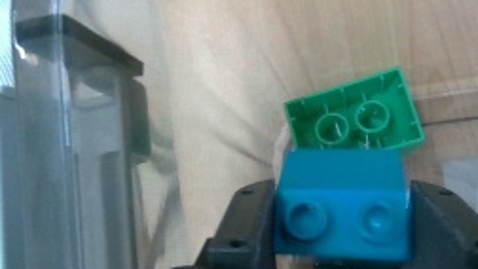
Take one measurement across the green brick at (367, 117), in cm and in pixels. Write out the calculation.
Physical size ≈ 4.8 cm
Opposite edges: (294, 142), (413, 103)
Apparent size = sqrt((413 - 294)^2 + (142 - 103)^2) = 125 px
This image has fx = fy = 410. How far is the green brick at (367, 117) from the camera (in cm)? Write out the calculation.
Depth = focal length * physical size / apparent size = 410 * 4.8 / 125 = 15.7 cm
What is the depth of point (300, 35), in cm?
19.4
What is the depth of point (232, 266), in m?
0.074
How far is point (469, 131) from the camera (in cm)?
17.9
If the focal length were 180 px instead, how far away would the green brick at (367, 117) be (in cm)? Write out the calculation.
Depth = focal length * physical size / apparent size = 180 * 4.8 / 125 = 6.9 cm
